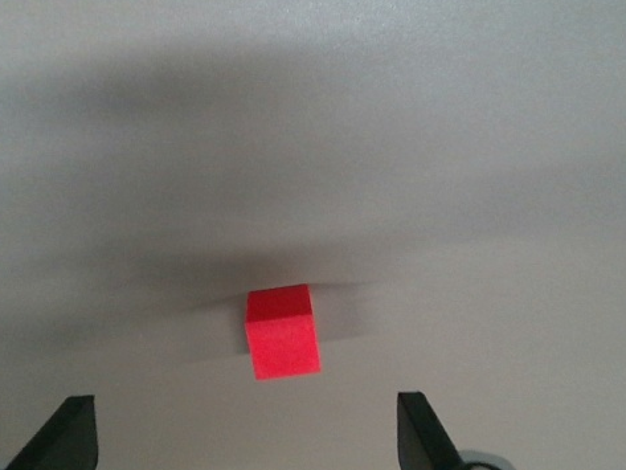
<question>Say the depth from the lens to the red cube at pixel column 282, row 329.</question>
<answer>26.2 centimetres</answer>
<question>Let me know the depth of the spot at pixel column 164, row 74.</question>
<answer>24.4 centimetres</answer>
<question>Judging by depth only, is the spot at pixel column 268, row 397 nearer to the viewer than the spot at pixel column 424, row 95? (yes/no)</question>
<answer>no</answer>
